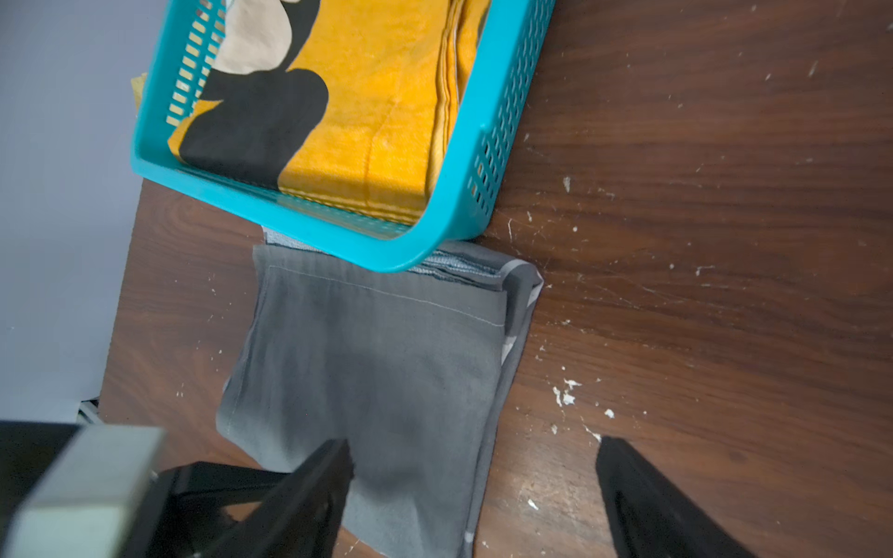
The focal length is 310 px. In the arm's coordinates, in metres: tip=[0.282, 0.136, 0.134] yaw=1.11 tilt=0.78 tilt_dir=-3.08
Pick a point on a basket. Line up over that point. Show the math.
Basket: at (383, 245)
Where the gripper would land: (535, 400)
Error right in the picture ≈ -0.041 m
Error up in the picture ≈ 0.071 m
Picture right, in the arm's axes = (cos(yaw), sin(yaw)) = (cos(1.11), sin(1.11)) = (0.445, 0.896)
Picture up, in the arm's axes = (-sin(yaw), cos(yaw)) = (-0.896, 0.445)
Move = error right * picture right + error up * picture up = -0.041 * (0.445, 0.896) + 0.071 * (-0.896, 0.445) = (-0.082, -0.005) m
Target = tip + move = (0.282, 0.136) + (-0.082, -0.005) = (0.200, 0.131) m
Length of the move = sqrt((-0.082)^2 + (-0.005)^2) = 0.082 m
Lined up to begin with (within 0.02 m)? 0.082 >= 0.02, so no
